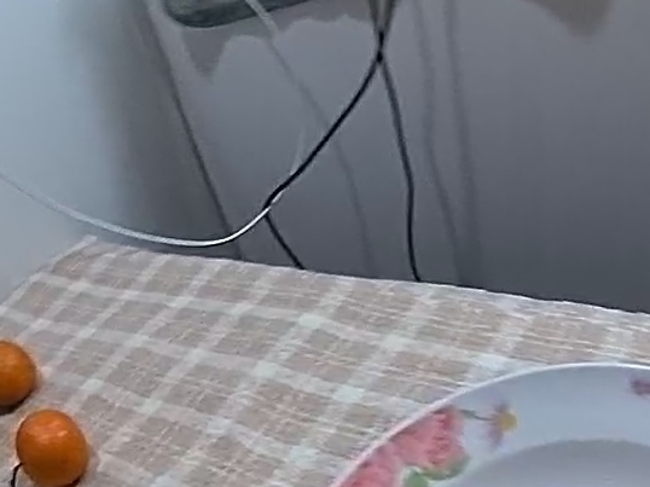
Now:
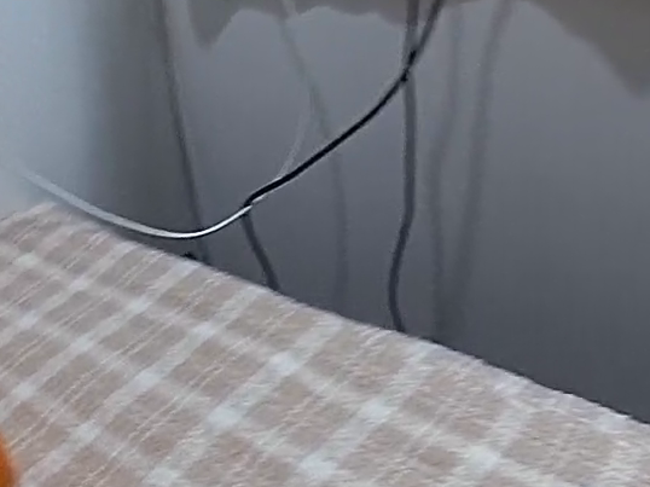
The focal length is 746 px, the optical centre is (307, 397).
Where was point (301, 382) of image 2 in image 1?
[328, 332]
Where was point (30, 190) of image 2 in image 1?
[74, 226]
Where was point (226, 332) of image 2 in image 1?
[258, 306]
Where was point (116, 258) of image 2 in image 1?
[157, 268]
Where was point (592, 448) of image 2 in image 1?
[588, 338]
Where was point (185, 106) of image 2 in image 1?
[199, 135]
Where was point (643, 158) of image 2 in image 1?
[603, 92]
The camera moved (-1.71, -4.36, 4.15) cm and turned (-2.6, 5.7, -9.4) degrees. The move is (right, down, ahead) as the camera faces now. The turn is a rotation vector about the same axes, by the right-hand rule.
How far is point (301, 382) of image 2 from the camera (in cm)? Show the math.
Same point in image 1: (328, 332)
Lens distortion: small
Without the rotation = (328, 332) rotated by (2.6, -5.7, 9.4) degrees = (267, 296)
Disparity in y = 296 - 382 = -86 px
Pixels from centre = 296 - 397 = -101 px
Depth = (focal length · move down - pixels from centre · move ahead) / disparity = (746 · (-4.36) - (-101) · 4.15) / (-86) = (-3252.56 - (-419.15)) / (-86) = -2833.41 / (-86) = 32.9 cm
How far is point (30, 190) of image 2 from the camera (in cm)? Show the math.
Same point in image 1: (74, 226)
Lens distortion: too large to triangulate
Depth ≈ 49.6 cm
